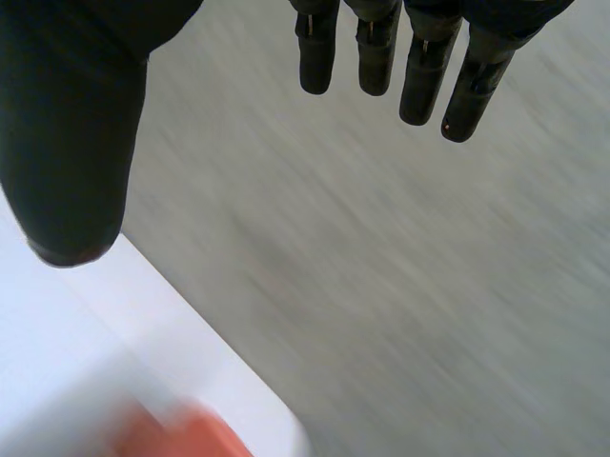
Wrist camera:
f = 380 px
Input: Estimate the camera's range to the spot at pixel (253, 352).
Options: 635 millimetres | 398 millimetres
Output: 635 millimetres
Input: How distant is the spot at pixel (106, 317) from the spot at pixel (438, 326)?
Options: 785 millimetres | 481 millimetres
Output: 481 millimetres
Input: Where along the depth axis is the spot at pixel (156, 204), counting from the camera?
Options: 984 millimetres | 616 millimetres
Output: 616 millimetres
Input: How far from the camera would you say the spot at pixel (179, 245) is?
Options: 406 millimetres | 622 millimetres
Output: 622 millimetres
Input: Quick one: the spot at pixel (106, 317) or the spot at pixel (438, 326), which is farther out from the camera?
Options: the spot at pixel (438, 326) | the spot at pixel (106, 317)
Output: the spot at pixel (438, 326)
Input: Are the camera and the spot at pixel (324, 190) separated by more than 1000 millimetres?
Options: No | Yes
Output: No
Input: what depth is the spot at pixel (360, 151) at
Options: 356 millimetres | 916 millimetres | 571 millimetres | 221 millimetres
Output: 571 millimetres
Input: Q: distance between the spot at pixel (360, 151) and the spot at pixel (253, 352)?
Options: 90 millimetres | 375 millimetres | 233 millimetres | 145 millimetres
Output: 375 millimetres
